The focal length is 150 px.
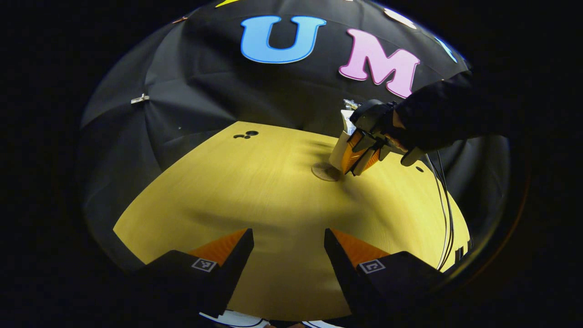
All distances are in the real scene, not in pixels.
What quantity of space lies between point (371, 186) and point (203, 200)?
438mm

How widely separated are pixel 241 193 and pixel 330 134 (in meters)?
0.518

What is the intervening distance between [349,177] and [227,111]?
0.602m

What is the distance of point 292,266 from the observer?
18.2 centimetres

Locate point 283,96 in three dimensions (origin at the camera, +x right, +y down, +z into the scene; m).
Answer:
(-0.036, -0.336, 0.535)

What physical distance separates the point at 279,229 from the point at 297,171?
19.6 cm

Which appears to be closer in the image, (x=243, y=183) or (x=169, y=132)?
(x=243, y=183)

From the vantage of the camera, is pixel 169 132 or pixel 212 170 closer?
pixel 212 170

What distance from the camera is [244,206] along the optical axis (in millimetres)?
275

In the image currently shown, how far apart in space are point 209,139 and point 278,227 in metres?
0.454

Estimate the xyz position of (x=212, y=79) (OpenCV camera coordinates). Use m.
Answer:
(-0.343, -0.435, 0.445)

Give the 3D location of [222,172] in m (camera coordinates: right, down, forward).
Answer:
(-0.180, 0.011, 0.349)

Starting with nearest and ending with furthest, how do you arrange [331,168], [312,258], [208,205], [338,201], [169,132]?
1. [312,258]
2. [208,205]
3. [338,201]
4. [331,168]
5. [169,132]

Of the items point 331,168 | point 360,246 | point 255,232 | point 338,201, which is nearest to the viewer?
point 360,246

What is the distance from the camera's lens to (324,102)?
0.533 m

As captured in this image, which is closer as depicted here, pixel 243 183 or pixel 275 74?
pixel 243 183

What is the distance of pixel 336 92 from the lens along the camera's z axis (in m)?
0.490

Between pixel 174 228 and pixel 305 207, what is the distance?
27.7cm

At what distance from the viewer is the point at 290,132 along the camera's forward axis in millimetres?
623

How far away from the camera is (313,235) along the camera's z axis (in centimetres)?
23.8

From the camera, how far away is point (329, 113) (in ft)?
1.873

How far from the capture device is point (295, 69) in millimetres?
429

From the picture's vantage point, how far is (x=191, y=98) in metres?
0.466
